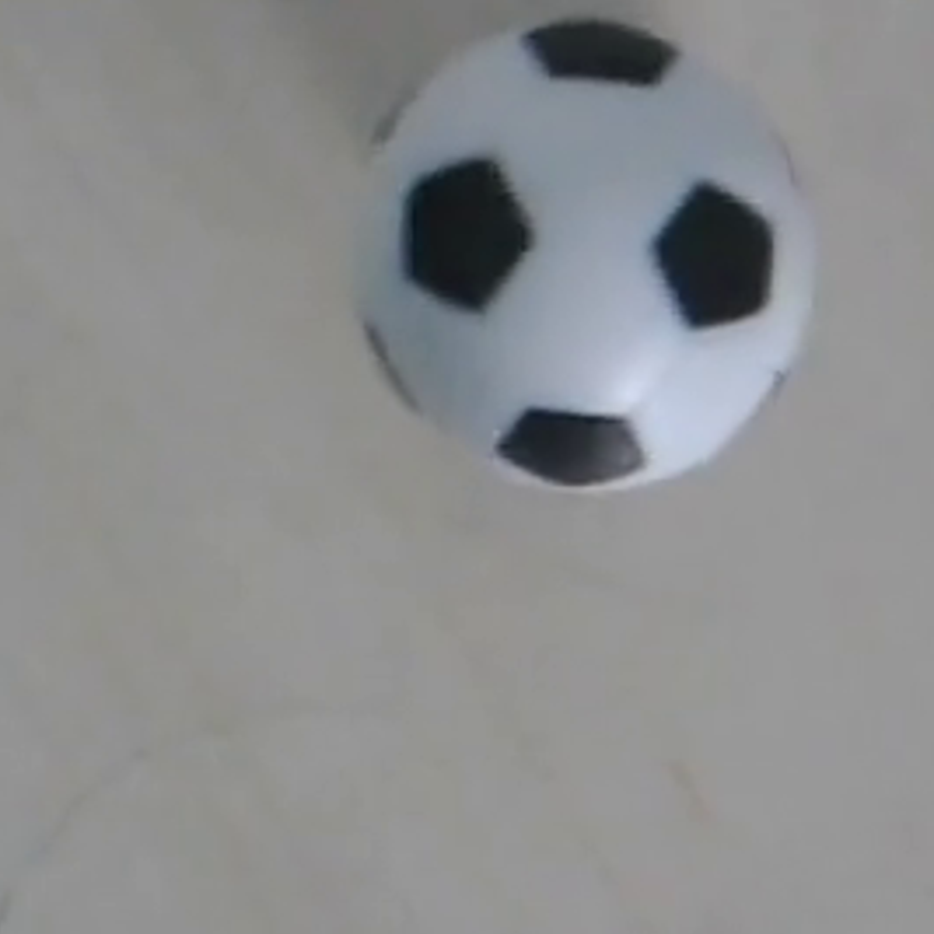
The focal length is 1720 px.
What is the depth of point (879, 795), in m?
0.164
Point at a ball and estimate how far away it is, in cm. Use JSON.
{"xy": [585, 239], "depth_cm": 11.6}
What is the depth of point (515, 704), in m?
0.158
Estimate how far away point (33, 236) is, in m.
0.146
